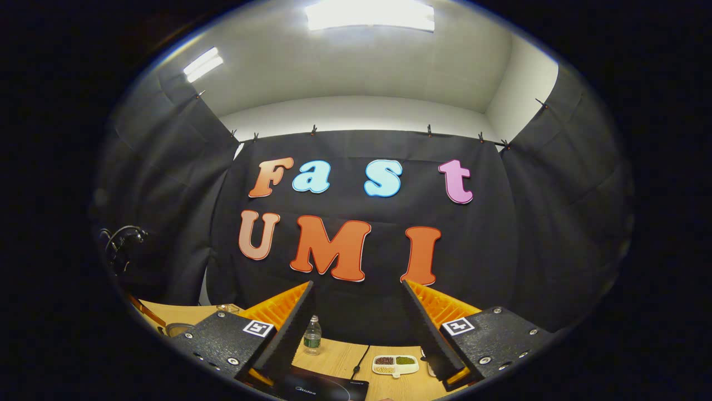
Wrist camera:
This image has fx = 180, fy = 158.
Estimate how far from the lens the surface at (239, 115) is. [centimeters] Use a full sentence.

The camera is separated from the surface at (239, 115) by 212.3 cm.

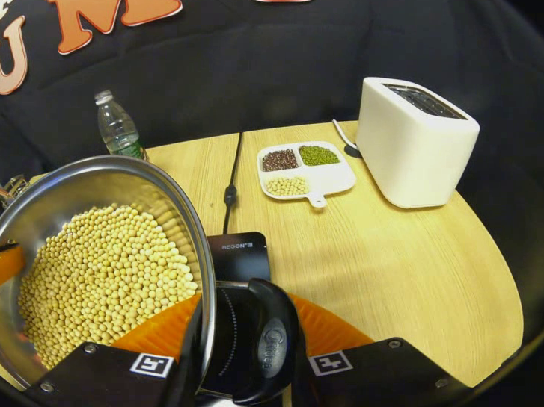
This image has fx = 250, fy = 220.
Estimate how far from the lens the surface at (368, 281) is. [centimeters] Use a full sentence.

The camera is separated from the surface at (368, 281) by 25.1 cm.

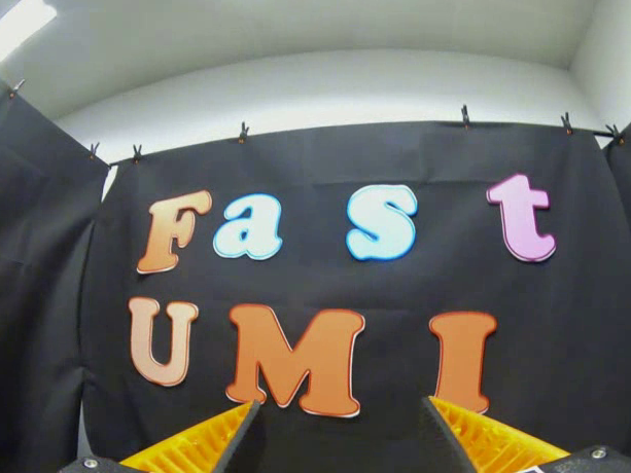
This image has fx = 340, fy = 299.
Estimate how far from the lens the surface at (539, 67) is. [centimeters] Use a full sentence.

The camera is separated from the surface at (539, 67) by 169.8 cm.

